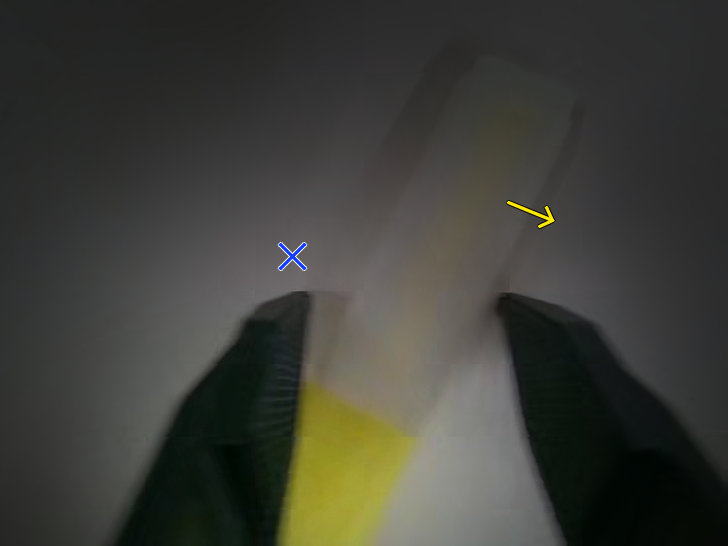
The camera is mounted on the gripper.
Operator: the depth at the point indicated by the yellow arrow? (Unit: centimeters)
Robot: 9 cm
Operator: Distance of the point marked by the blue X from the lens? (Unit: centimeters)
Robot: 10 cm
